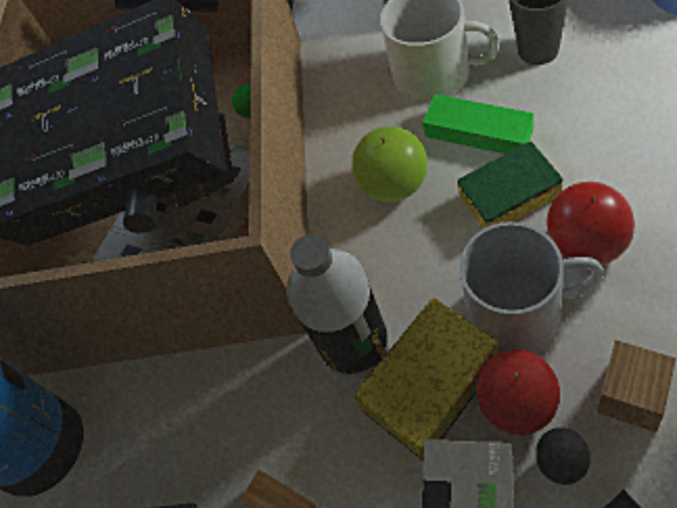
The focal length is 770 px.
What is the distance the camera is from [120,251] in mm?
805

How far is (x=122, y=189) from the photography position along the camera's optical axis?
2.125ft

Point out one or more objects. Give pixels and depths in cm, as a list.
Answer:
- block [477,124]: 79.6 cm
- cup [538,24]: 78.5 cm

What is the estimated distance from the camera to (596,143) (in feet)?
2.574

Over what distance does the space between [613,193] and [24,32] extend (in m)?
0.662

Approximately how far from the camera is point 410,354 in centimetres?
67.6

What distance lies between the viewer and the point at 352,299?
1.997 feet

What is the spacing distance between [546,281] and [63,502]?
1.564 feet

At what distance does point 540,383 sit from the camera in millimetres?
620

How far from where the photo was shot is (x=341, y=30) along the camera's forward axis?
94.4cm

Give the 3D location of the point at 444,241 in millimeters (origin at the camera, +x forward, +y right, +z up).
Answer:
(768, 107, 13)

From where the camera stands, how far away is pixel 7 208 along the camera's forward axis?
2.184 ft

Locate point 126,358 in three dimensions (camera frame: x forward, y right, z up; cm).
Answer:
(77.6, -20.6, -9.9)
